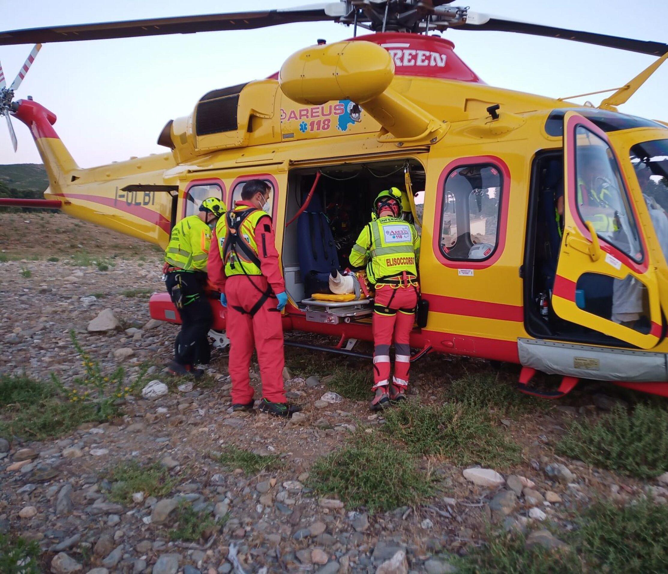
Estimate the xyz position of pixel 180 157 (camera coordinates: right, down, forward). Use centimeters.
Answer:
(-209, -177, 670)

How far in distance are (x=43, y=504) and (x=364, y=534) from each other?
75.7 inches

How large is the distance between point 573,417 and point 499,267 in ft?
4.31

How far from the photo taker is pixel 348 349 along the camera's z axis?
4941 millimetres

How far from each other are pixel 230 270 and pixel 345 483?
6.85ft

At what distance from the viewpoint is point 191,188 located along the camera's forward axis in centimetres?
608

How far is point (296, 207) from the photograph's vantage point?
5441 mm

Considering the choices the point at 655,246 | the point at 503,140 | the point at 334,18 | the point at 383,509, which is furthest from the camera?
the point at 334,18

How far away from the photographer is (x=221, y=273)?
453 cm

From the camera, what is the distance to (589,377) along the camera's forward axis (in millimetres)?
3553

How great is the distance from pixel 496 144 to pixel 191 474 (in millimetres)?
3389

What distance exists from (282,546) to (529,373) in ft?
7.88

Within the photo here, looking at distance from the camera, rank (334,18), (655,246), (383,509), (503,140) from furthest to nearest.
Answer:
(334,18) > (503,140) > (655,246) > (383,509)

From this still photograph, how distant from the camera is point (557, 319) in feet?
12.7

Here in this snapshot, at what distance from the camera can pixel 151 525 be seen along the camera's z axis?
2730mm

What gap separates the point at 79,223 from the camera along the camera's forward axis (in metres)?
22.9

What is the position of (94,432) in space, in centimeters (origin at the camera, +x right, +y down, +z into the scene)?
(-189, 114, 387)

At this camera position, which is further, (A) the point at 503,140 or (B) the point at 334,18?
(B) the point at 334,18

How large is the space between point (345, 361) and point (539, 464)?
2.63 meters

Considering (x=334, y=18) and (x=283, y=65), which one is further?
(x=334, y=18)

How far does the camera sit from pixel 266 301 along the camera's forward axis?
421 cm

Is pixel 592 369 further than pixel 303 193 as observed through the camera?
No

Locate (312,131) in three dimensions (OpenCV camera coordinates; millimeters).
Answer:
(-230, -1683, 5305)
